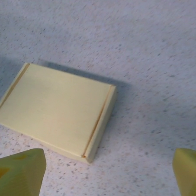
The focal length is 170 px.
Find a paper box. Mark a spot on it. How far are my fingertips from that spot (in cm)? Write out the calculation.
Where the fingertips would meet: pixel (108, 156), depth ≈ 9.3 cm
Paper box: pixel (53, 109), depth ≈ 22.9 cm
Forward = object depth − fingertip depth = 22.9 − 9.3 = 13.6 cm
Right of the fingertips ≈ -7.2 cm
Down from the fingertips ≈ -1.3 cm
Distance = √(forward² + right² + down²) = √(13.6² + (-7.2)² + (-1.3)²) = 15.4 cm
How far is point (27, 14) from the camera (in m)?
0.388
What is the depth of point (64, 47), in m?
0.330
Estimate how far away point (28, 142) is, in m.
0.260
